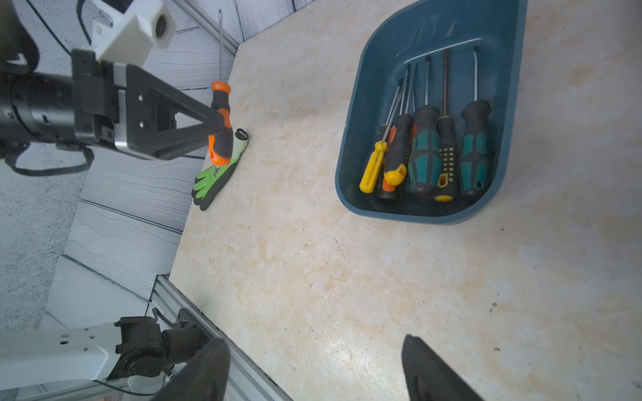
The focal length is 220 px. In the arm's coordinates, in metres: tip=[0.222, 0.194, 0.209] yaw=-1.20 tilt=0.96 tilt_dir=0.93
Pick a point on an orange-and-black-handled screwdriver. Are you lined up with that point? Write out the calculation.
Orange-and-black-handled screwdriver: pixel (219, 141)
Going straight down, the gripper lands at: (428, 311)
Offset right in the picture ≈ -0.135 m
Offset up in the picture ≈ 0.152 m
Picture right, in the arm's axes = (cos(yaw), sin(yaw)) = (cos(-1.20), sin(-1.20)) = (0.362, -0.932)
Picture up, in the arm's axes = (-sin(yaw), cos(yaw)) = (0.932, 0.362)
Move = offset right · picture right + offset up · picture up = -0.135 · (0.362, -0.932) + 0.152 · (0.932, 0.362) = (0.093, 0.181) m
Target = tip + move = (0.222, 0.194) + (0.093, 0.181) = (0.315, 0.375) m
Distance to move = √(0.093² + 0.181²) = 0.203 m
Lined up (within 0.02 m)? 0.203 ≥ 0.02, so no
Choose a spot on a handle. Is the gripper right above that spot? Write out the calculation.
Handle: pixel (475, 144)
Going straight down, the gripper lands at: (428, 311)
Offset right in the picture ≈ 0.070 m
Offset up in the picture ≈ 0.151 m
Picture right, in the arm's axes = (cos(yaw), sin(yaw)) = (cos(-1.20), sin(-1.20)) = (0.362, -0.932)
Picture up, in the arm's axes = (-sin(yaw), cos(yaw)) = (0.932, 0.362)
Move = offset right · picture right + offset up · picture up = 0.070 · (0.362, -0.932) + 0.151 · (0.932, 0.362) = (0.166, -0.011) m
Target = tip + move = (0.222, 0.194) + (0.166, -0.011) = (0.388, 0.183) m
Distance to move = √(0.166² + (-0.011)²) = 0.166 m
Lined up (within 0.02 m)? 0.166 ≥ 0.02, so no
